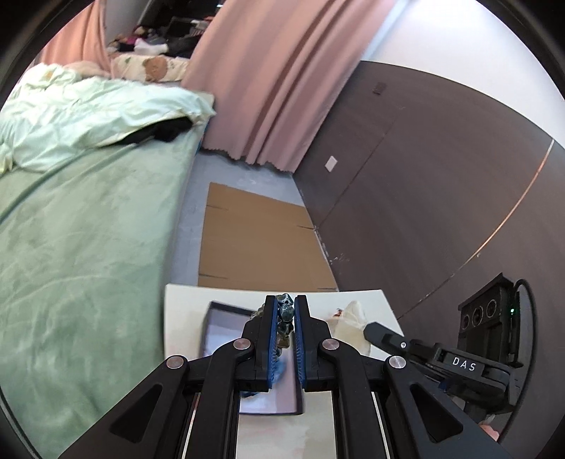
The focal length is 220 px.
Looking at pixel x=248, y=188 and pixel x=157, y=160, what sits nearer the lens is pixel x=157, y=160.
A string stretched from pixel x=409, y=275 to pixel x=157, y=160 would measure 909 mm.
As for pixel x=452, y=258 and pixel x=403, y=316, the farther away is pixel x=403, y=316.
